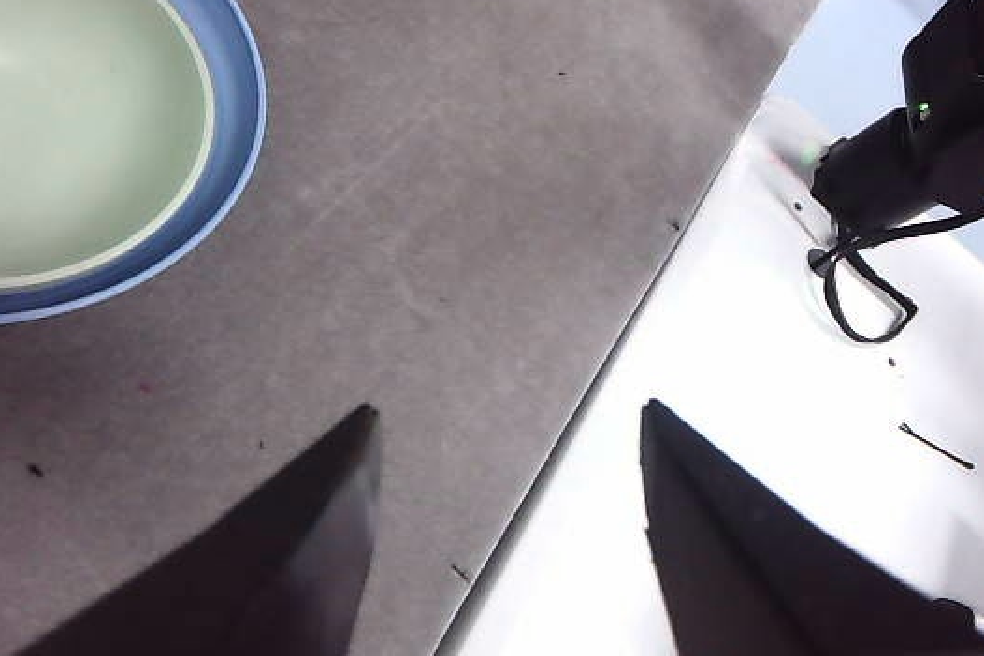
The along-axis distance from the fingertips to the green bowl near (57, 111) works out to 9.1 in.
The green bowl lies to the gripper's left.
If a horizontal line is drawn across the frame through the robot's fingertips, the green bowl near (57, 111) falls above it.
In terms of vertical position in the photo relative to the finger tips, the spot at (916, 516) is further down.
